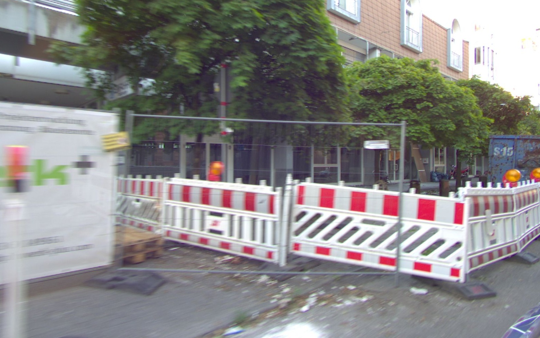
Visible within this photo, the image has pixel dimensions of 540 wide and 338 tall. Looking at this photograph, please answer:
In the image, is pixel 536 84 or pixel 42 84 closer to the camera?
pixel 42 84

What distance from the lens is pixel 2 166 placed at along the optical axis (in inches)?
125

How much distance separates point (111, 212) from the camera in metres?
7.42

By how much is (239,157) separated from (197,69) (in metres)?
9.95

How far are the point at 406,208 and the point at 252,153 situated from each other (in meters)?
6.79

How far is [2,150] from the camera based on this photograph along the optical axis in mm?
3160

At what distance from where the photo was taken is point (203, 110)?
6.41 metres

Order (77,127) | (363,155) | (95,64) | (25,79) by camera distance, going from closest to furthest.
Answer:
(77,127) → (95,64) → (25,79) → (363,155)

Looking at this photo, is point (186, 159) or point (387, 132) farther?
point (186, 159)

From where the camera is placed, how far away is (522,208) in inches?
239

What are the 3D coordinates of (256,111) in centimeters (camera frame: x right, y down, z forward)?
(-26, -107, 657)

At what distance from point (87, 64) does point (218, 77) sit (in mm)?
2136

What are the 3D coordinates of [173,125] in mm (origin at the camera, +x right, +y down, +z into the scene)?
(-1766, -754, 6163)

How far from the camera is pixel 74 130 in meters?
3.60

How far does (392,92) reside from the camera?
980 centimetres

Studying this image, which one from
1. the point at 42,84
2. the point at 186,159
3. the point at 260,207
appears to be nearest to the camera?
the point at 260,207

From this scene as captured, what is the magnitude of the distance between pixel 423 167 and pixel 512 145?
12112mm

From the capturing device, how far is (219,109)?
19.8ft

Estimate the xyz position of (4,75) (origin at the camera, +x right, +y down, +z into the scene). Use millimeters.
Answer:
(-7065, -2390, 8584)

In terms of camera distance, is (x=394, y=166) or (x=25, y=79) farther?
(x=394, y=166)

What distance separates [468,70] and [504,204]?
28.6 metres

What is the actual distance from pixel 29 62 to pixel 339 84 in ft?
27.2

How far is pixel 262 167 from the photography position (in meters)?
15.5
